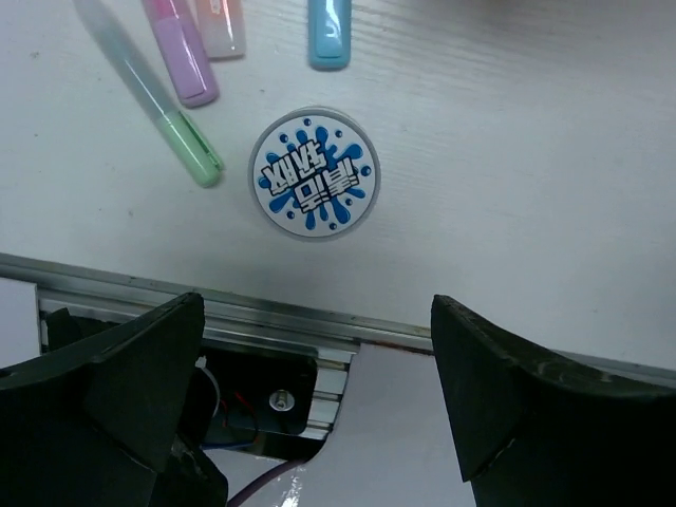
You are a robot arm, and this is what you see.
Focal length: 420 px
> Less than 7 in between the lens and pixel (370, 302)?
Nope
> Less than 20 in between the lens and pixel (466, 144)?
Yep
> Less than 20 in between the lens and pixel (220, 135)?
Yep
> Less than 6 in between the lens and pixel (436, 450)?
Nope
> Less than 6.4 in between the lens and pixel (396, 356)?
Nope
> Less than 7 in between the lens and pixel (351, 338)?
Nope
